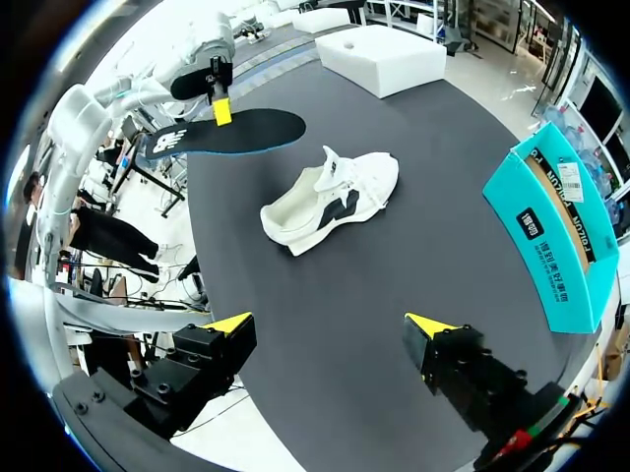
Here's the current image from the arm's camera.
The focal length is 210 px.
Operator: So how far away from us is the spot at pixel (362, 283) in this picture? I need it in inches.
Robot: 14.7
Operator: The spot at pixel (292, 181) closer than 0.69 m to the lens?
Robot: yes
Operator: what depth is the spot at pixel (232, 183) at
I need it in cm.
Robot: 52.2
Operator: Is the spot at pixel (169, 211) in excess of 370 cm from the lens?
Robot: no
